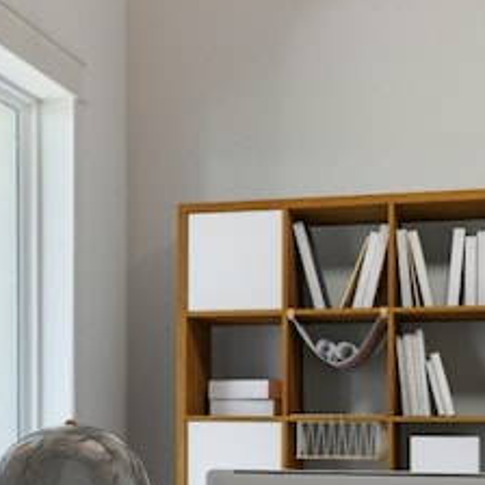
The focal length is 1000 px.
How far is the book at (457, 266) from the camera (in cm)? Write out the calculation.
Edge pixels: (459, 227), (453, 306)
True span ~ 27.3 cm
Span in pixels = sqrt((459 - 453)**2 + (306 - 227)**2) = 79 px
Depth = focal length * true span / span in pixels = 1000 * 27.3 / 79 = 345.6 cm
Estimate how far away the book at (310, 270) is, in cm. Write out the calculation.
Edge pixels: (297, 220), (321, 309)
True span ~ 32.3 cm
Span in pixels = sqrt((321 - 297)**2 + (309 - 220)**2) = 92 px
Depth = focal length * true span / span in pixels = 1000 * 32.3 / 92 = 351.1 cm
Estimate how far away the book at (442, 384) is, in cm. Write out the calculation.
Edge pixels: (432, 351), (447, 417)
True span ~ 23.2 cm
Span in pixels = sqrt((447 - 432)**2 + (417 - 351)**2) = 68 px
Depth = focal length * true span / span in pixels = 1000 * 23.2 / 68 = 341.2 cm
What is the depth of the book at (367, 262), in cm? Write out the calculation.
Edge pixels: (380, 226), (365, 308)
True span ~ 29.0 cm
Span in pixels = sqrt((380 - 365)**2 + (308 - 226)**2) = 83 px
Depth = focal length * true span / span in pixels = 1000 * 29.0 / 83 = 349.4 cm
